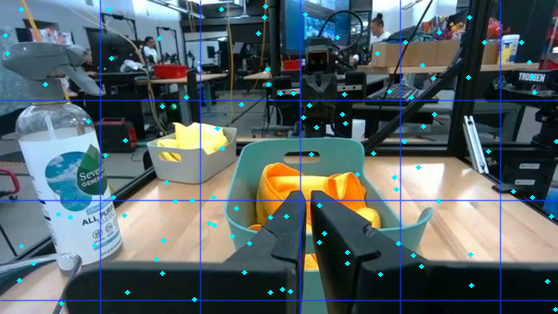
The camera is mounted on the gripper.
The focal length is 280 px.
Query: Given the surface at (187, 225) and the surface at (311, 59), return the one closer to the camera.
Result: surface at (187, 225)
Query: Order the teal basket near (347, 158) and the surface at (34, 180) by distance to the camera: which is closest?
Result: surface at (34, 180)
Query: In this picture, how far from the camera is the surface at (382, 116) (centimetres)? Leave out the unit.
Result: 114.1
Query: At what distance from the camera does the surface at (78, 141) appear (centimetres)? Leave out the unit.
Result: 32.3
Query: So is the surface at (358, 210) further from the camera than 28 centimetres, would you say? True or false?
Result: true
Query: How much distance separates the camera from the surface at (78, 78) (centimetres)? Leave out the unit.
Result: 31.0
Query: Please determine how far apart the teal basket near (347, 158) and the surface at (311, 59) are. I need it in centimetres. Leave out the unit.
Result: 24.7
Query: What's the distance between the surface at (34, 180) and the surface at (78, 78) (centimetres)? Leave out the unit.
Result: 12.7
